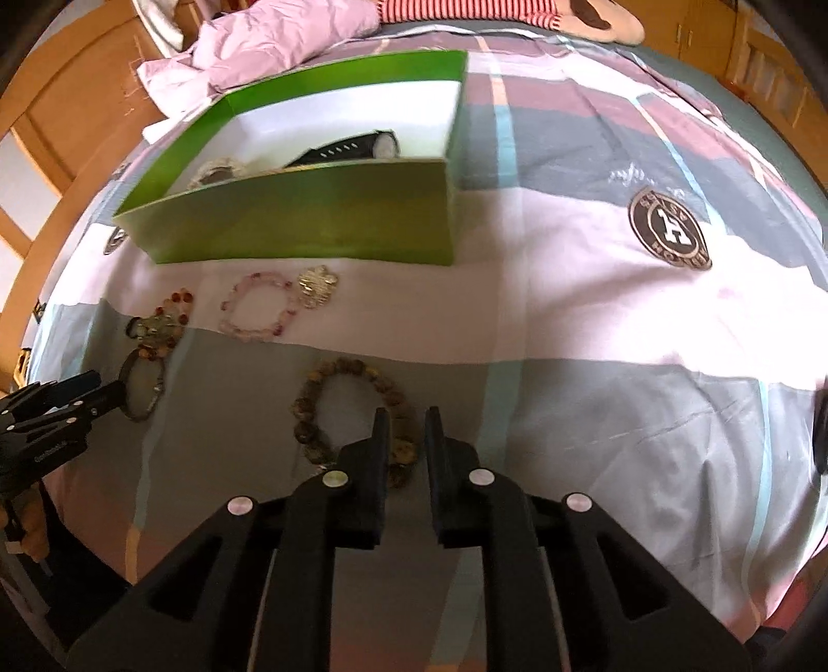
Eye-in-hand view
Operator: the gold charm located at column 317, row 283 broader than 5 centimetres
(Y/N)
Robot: N
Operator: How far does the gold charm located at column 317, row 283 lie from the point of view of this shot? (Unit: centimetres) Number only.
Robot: 17.5
